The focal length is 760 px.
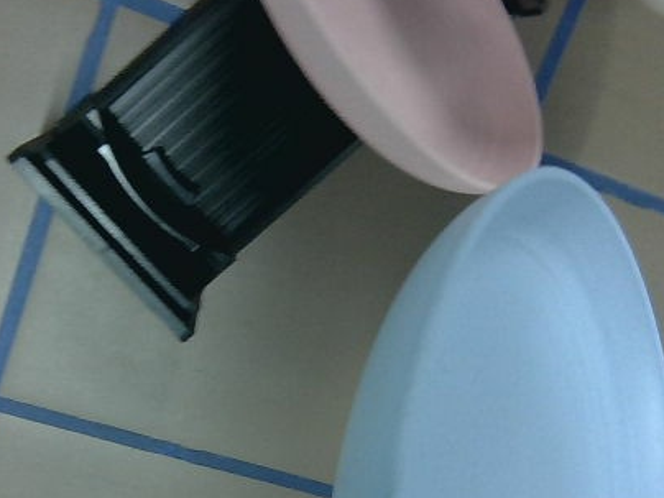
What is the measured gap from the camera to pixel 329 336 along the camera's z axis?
0.465m

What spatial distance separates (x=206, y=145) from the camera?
15.55 inches

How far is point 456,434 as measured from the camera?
0.657 feet

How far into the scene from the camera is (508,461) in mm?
216

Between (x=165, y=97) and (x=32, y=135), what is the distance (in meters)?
0.080

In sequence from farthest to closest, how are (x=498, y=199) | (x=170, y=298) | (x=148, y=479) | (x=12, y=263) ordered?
1. (x=148, y=479)
2. (x=12, y=263)
3. (x=170, y=298)
4. (x=498, y=199)

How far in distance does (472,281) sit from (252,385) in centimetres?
27.9

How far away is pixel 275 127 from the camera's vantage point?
400mm

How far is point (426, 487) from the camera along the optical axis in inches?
7.43

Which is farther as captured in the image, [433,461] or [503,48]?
[503,48]

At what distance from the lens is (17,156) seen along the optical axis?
37.3cm

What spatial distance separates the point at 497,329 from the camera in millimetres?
217

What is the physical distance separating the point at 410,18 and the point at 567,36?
0.414ft

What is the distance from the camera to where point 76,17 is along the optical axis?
39.7 cm

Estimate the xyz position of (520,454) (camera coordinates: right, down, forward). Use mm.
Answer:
(54, 59, 220)

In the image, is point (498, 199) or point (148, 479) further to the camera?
point (148, 479)

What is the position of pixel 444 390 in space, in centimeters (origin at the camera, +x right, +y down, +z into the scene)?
(2.9, 3.7, 19.8)

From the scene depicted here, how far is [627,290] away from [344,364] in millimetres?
249

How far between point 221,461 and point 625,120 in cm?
32.0

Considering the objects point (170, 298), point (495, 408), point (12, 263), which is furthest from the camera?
point (12, 263)

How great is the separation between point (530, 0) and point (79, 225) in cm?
26.3

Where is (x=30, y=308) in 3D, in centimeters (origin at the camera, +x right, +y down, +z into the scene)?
(-17.3, 3.4, 42.5)
